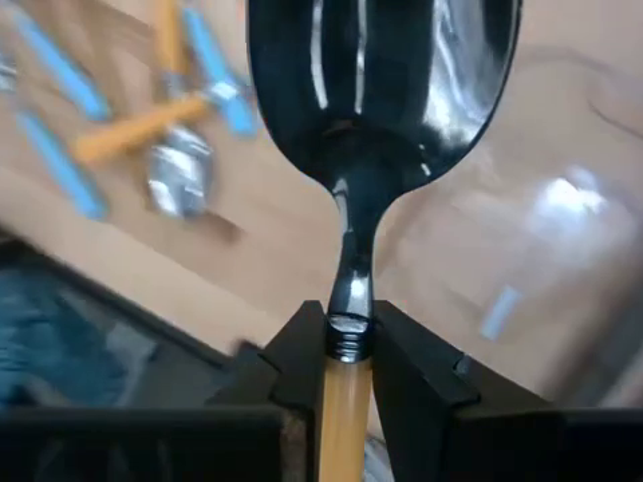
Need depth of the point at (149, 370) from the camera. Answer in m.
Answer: ~0.338 meters.
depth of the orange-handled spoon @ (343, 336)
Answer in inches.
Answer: ~3.6 inches.
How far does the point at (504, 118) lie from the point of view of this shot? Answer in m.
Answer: ~0.293 meters.
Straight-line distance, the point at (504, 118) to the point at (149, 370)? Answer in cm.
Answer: ~32.2 centimeters.
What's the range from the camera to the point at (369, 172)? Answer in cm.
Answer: ~9.5 centimeters.
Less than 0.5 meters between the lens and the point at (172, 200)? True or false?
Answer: True.
